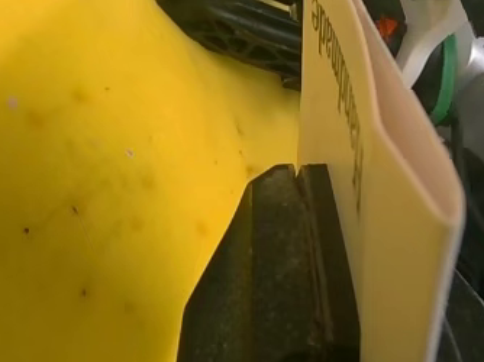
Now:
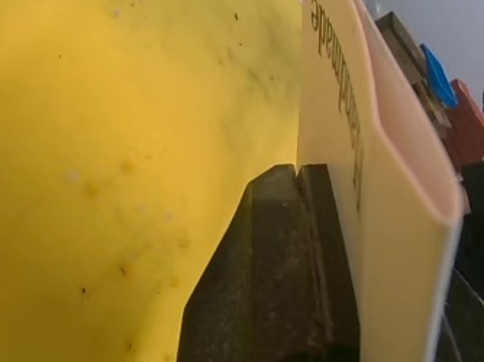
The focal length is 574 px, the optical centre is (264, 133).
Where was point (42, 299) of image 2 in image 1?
out of view
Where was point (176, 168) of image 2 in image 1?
[139, 101]
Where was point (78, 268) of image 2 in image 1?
[19, 204]
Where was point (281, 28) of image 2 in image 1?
out of view
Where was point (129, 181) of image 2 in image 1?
[83, 112]
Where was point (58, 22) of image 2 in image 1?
out of view
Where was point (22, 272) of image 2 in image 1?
out of view
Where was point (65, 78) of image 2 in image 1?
out of view
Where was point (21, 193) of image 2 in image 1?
out of view
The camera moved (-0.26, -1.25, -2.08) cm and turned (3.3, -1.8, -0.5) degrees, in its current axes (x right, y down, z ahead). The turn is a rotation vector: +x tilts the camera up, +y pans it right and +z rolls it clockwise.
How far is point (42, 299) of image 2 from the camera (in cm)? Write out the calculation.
Same point in image 1: out of view, so can't triangulate
Depth ≈ 13.3 cm
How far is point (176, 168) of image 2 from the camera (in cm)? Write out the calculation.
Same point in image 1: (139, 101)
Lens distortion: small
Without the rotation = (139, 101) rotated by (-3.3, 1.8, 0.5) degrees = (158, 133)
Parallax in y = 133 − 168 = -35 px
Pixels from centre = 133 − 133 = 0 px
Depth = (focal length × move down − pixels from centre × move ahead) ÷ parallax = (574 × (-1.25) − 0 × (-2.08)) ÷ (-35) = (-717.5 − 0) ÷ (-35) = -717.5 ÷ (-35) = 20.5 cm
